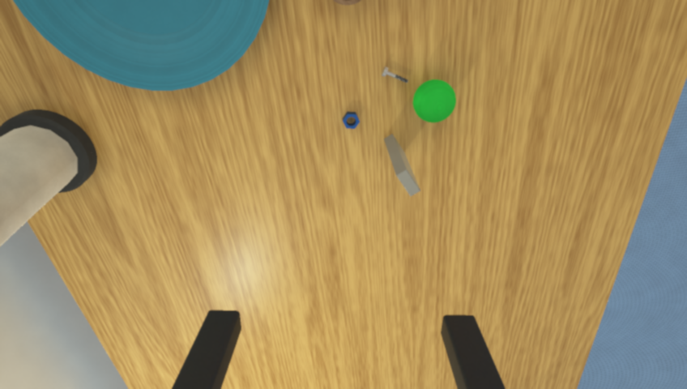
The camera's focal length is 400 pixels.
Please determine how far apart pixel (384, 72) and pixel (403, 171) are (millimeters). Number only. 106
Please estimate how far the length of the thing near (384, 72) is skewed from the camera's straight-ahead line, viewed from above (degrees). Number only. 62
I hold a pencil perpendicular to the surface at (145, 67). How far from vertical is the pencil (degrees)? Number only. 19
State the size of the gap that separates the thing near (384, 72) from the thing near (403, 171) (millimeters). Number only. 58
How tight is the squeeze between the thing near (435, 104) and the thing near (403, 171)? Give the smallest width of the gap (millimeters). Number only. 35
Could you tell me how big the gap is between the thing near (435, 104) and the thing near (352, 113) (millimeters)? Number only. 58
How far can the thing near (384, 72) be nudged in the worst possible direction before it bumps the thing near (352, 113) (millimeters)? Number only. 47
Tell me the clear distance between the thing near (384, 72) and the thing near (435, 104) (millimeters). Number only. 12
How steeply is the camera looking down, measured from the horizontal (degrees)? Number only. 59
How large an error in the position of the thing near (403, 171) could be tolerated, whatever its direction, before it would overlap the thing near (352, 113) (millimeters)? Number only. 36
